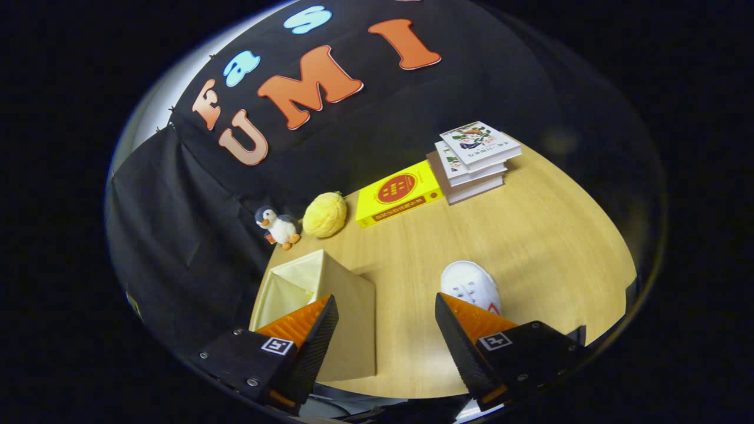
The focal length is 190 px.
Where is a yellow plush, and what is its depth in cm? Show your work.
Location: (326, 211)
Edge pixels: (304, 214), (346, 214)
Apparent size = 346 - 304 = 42 px
Actual size ≈ 14.3 cm
Distance = focal length × actual size / apparent size = 190 × 14.3 / 42 = 64.7 cm
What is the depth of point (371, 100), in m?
0.599
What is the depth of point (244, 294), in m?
0.930
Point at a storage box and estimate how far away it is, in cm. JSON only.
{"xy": [310, 277], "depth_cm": 39.4}
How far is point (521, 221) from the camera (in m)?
0.339
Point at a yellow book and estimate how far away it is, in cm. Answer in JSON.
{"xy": [407, 189], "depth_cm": 56.9}
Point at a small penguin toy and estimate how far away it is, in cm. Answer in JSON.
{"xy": [278, 225], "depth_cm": 74.1}
